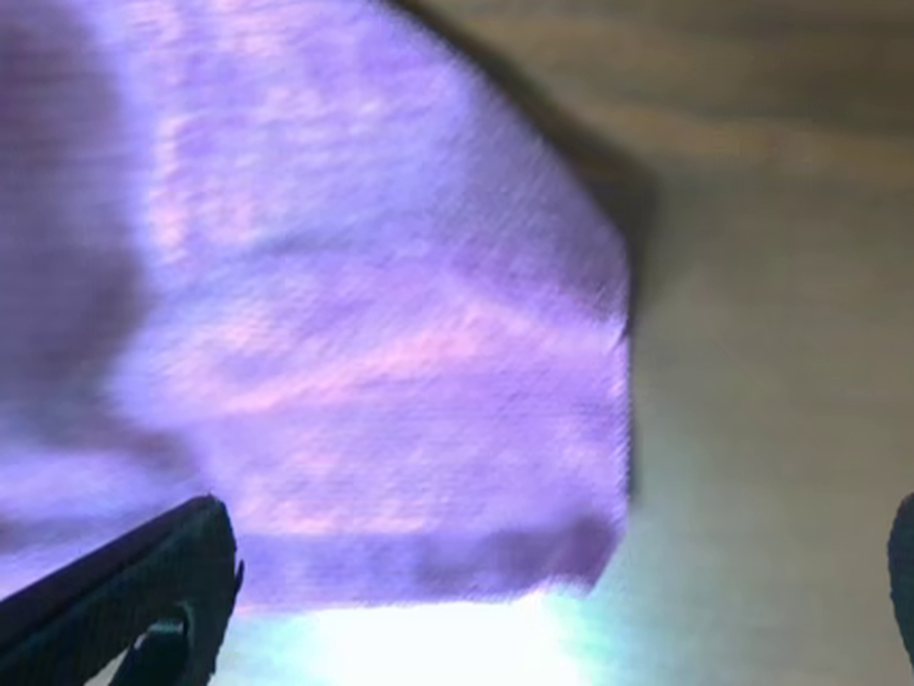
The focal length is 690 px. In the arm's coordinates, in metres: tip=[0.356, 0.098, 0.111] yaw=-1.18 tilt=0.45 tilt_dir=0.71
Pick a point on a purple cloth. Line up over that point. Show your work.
Purple cloth: pixel (252, 273)
Spot straight below the gripper: (611, 410)
Offset right in the picture ≈ -0.120 m
Offset up in the picture ≈ 0.041 m
Picture right, in the arm's axes = (cos(yaw), sin(yaw)) = (cos(-1.18), sin(-1.18)) = (0.381, -0.925)
Picture up, in the arm's axes = (-sin(yaw), cos(yaw)) = (0.925, 0.381)
Move = offset right · picture right + offset up · picture up = -0.120 · (0.381, -0.925) + 0.041 · (0.925, 0.381) = (-0.008, 0.127) m
New position = tip + move = (0.356, 0.098) + (-0.008, 0.127) = (0.348, 0.225) m
Length of the move = √((-0.008)² + 0.127²) = 0.127 m
Lined up already (within 0.02 m)? 0.127 ≥ 0.02, so no
